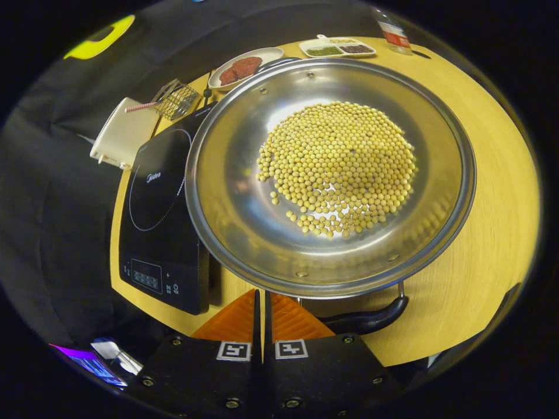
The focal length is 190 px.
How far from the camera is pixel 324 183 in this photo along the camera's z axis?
18.0cm

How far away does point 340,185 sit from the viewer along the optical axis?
17.3 centimetres

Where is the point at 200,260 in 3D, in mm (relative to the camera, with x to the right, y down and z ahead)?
(-87, 64, 187)

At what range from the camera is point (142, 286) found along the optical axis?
21.5 cm

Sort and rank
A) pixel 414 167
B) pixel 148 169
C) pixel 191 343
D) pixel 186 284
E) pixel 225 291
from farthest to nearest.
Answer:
pixel 148 169, pixel 225 291, pixel 186 284, pixel 414 167, pixel 191 343

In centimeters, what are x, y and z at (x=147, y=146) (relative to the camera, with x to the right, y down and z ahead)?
(-27.8, -15.8, 30.7)

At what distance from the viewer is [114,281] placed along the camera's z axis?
0.37 metres

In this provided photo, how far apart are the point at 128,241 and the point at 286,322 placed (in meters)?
0.32

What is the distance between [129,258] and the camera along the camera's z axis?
9.61 inches

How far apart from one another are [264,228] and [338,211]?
7.4 cm

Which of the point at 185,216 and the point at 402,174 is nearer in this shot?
the point at 402,174

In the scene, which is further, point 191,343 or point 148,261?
point 148,261

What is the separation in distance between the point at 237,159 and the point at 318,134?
9.8 centimetres

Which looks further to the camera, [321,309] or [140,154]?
[140,154]

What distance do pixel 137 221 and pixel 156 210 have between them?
6.7cm

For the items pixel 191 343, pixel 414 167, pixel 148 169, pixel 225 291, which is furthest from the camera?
pixel 148 169

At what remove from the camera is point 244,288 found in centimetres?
20.7

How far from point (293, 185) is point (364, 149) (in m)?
0.09

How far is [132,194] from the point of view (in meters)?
0.28

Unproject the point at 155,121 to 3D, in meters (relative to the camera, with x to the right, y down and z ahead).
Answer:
(-0.365, -0.313, 0.416)

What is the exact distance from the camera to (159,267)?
0.674ft

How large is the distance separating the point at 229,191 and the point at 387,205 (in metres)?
0.16

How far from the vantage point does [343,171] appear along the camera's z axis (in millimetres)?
173
